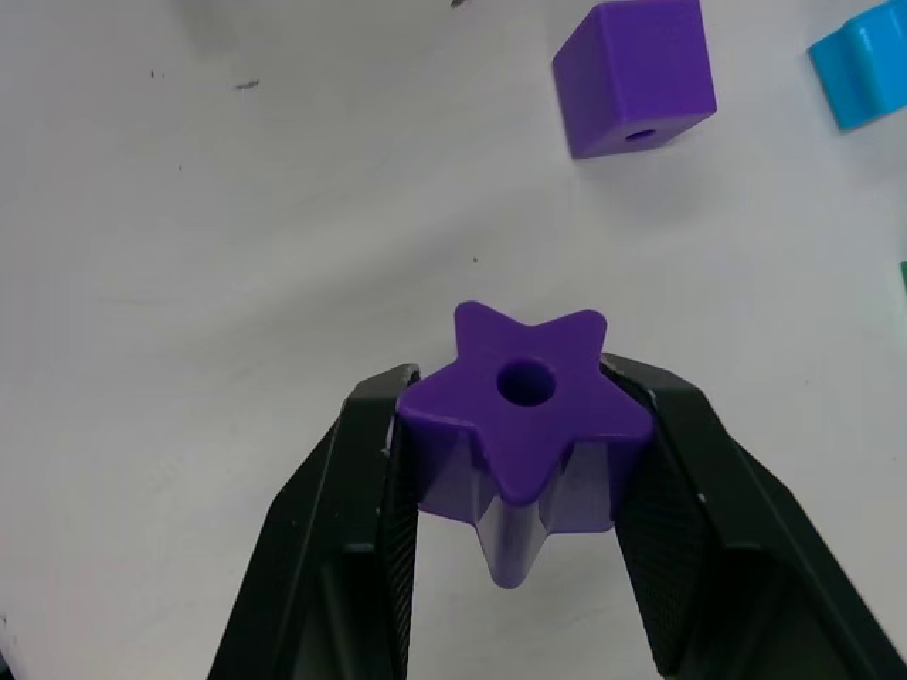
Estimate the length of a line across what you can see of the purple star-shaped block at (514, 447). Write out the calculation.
True size ≈ 3.8 cm
Edges: (466, 523), (600, 315)
Size in the image = √((600 − 466)² + (523 − 315)²) = 247 px
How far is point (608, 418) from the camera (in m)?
0.07
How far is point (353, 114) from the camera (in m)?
0.15
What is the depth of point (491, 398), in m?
0.07
